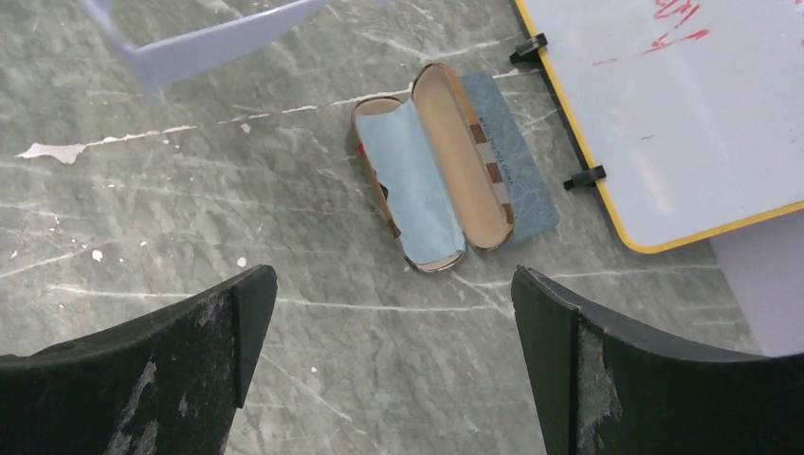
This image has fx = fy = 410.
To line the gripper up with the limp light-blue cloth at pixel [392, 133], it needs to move 1 centimetre to the left.
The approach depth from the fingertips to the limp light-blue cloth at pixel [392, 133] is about 21 centimetres.
